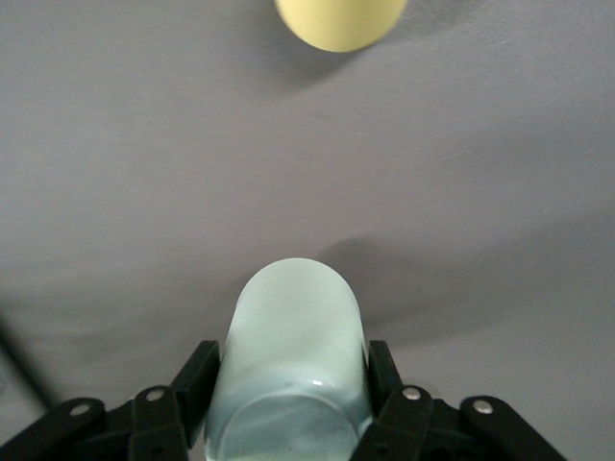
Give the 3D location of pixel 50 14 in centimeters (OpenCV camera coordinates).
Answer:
(-14.8, -12.4, 21.1)

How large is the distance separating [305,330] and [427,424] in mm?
55

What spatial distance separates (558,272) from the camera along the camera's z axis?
23.9 centimetres

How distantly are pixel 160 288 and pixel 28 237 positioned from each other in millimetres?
93

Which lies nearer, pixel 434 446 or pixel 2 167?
pixel 434 446

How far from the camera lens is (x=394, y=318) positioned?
0.821 ft

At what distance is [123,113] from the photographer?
223mm

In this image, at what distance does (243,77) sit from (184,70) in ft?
0.11

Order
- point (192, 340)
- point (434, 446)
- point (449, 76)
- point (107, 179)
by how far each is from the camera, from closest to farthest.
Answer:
point (434, 446) < point (449, 76) < point (107, 179) < point (192, 340)

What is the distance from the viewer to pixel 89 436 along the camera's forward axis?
10.1 cm

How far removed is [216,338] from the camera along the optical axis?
0.850ft

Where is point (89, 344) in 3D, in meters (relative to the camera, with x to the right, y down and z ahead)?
(-0.157, 0.080, 0.264)

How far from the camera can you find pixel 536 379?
0.850 feet

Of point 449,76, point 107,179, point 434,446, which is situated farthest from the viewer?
point 107,179

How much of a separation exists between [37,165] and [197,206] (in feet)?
0.34

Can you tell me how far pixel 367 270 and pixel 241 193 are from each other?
0.09 m

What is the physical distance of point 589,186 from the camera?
22.5 cm

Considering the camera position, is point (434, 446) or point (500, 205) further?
point (500, 205)

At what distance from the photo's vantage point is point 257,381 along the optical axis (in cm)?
12.0

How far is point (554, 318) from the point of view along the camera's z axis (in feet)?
0.81

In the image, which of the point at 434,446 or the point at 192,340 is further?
the point at 192,340

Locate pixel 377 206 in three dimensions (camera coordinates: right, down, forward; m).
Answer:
(0.042, -0.016, 0.232)

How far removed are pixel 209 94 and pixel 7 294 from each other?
199 millimetres
